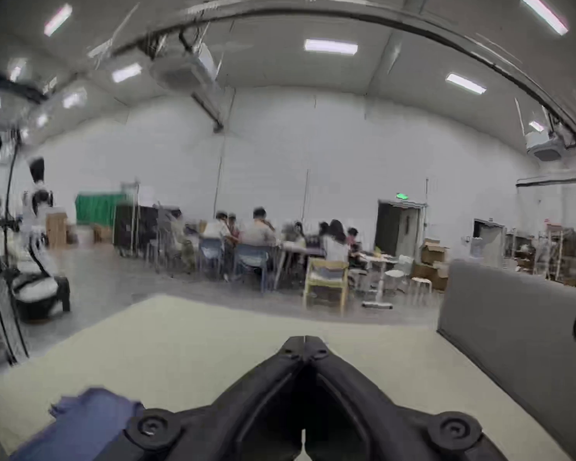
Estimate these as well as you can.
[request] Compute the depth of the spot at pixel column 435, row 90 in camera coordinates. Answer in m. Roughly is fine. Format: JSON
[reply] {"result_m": 4.6}
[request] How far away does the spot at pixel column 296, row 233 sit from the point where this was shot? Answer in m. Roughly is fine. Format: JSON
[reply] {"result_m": 4.7}
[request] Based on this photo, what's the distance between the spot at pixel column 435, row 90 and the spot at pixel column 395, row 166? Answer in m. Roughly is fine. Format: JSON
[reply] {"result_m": 2.8}
